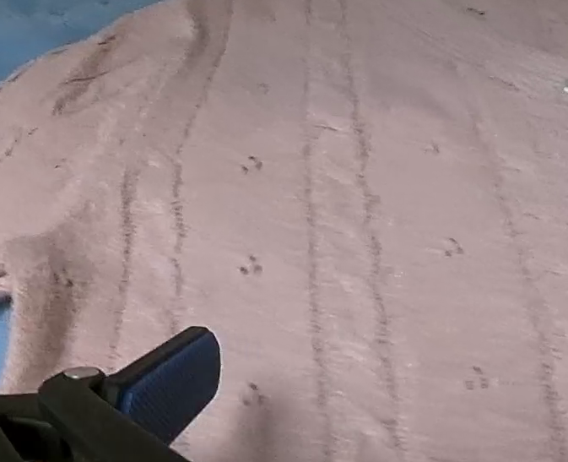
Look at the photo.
> The surface at (x=260, y=215) — depth, in centimetres? Number only.
24
> What's the depth to the surface at (x=246, y=280), in centimetres? Number only.
22
> pink cardigan visible? Yes or no?
yes
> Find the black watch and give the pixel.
not in the image
